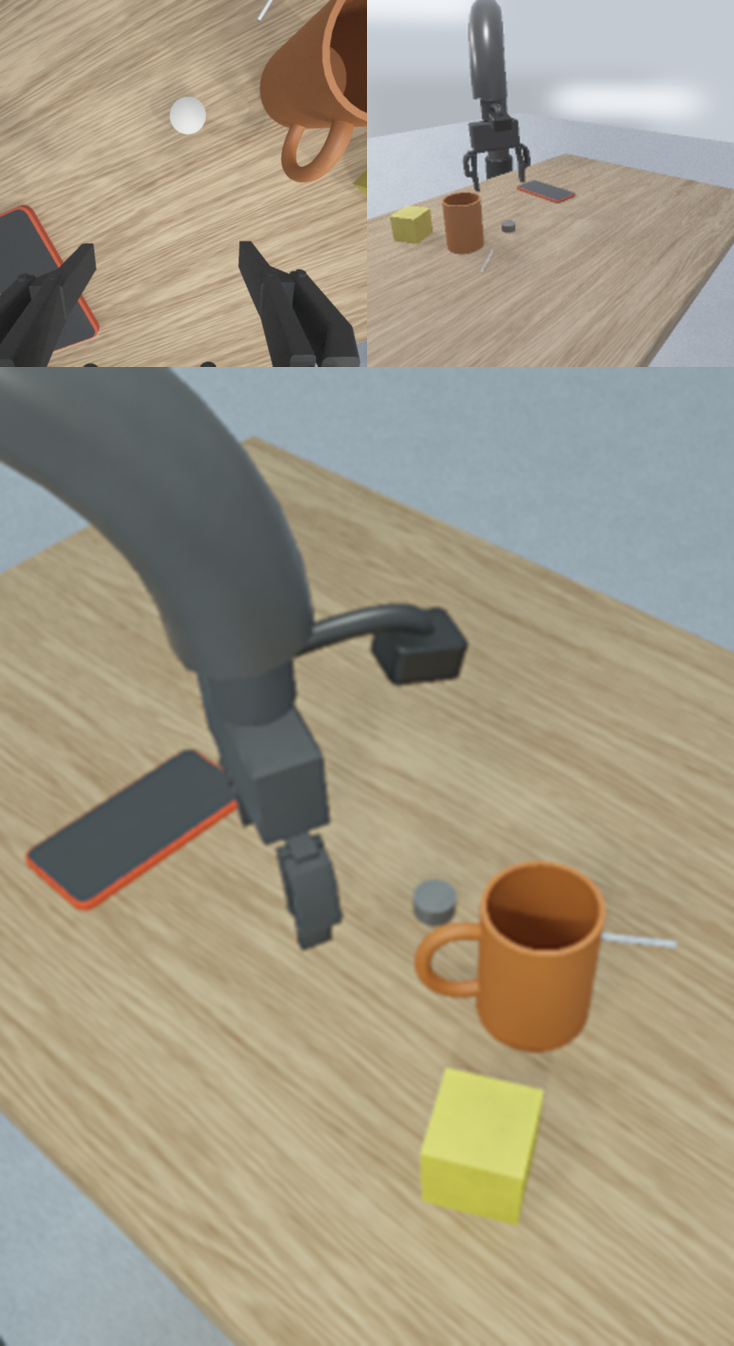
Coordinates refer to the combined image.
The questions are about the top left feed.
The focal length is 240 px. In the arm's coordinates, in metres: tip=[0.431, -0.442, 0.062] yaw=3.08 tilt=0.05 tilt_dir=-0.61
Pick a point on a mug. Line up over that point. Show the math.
Mug: at (361, 71)
Where the gripper would land: (173, 221)
Error right in the picture ≈ 0.135 m
Error up in the picture ≈ 0.119 m
Picture right, in the arm's axes = (cos(yaw), sin(yaw)) = (cos(3.08), sin(3.08)) = (-0.998, 0.062)
Picture up, in the arm's axes = (-sin(yaw), cos(yaw)) = (-0.062, -0.998)
Move = error right * picture right + error up * picture up = 0.135 * (-0.998, 0.062) + 0.119 * (-0.062, -0.998) = (-0.142, -0.110) m
New position = tip + move = (0.431, -0.442) + (-0.142, -0.110) = (0.289, -0.552) m
Distance to move = sqrt((-0.142)^2 + (-0.110)^2) = 0.180 m
Lined up to begin with (within 0.02 m)? 0.180 >= 0.02, so no
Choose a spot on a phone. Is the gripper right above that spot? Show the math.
Phone: at (30, 253)
Where the gripper would land: (173, 221)
Error right in the picture ≈ -0.133 m
Error up in the picture ≈ -0.028 m
Picture right, in the arm's axes = (cos(yaw), sin(yaw)) = (cos(3.08), sin(3.08)) = (-0.998, 0.062)
Picture up, in the arm's axes = (-sin(yaw), cos(yaw)) = (-0.062, -0.998)
Move = error right * picture right + error up * picture up = -0.133 * (-0.998, 0.062) + (-0.028) * (-0.062, -0.998) = (0.134, 0.020) m
New position = tip + move = (0.431, -0.442) + (0.134, 0.020) = (0.565, -0.422) m
Distance to move = sqrt(0.134^2 + 0.020^2) = 0.135 m
Lined up (within 0.02 m)? 0.135 >= 0.02, so no
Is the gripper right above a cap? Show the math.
Cap: at (187, 115)
Where the gripper would land: (173, 221)
Error right in the picture ≈ 0.014 m
Error up in the picture ≈ 0.092 m
Picture right, in the arm's axes = (cos(yaw), sin(yaw)) = (cos(3.08), sin(3.08)) = (-0.998, 0.062)
Picture up, in the arm's axes = (-sin(yaw), cos(yaw)) = (-0.062, -0.998)
Move = error right * picture right + error up * picture up = 0.014 * (-0.998, 0.062) + 0.092 * (-0.062, -0.998) = (-0.020, -0.091) m
New position = tip + move = (0.431, -0.442) + (-0.020, -0.091) = (0.411, -0.533) m
Distance to move = sqrt((-0.020)^2 + (-0.091)^2) = 0.093 m
Lined up (within 0.02 m)? 0.093 >= 0.02, so no
